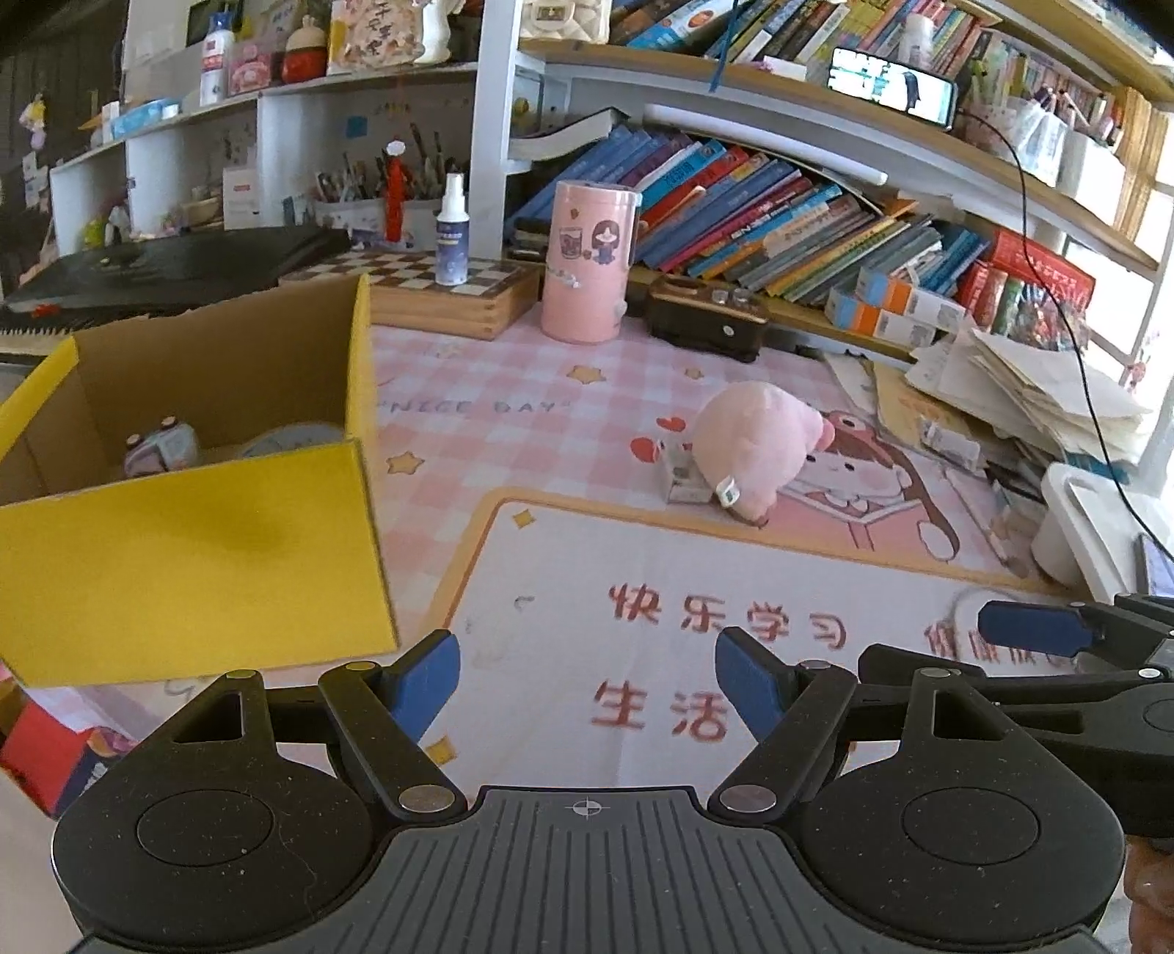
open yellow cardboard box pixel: (191, 544)
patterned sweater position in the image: not in this picture
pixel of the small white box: (683, 478)
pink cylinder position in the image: (588, 261)
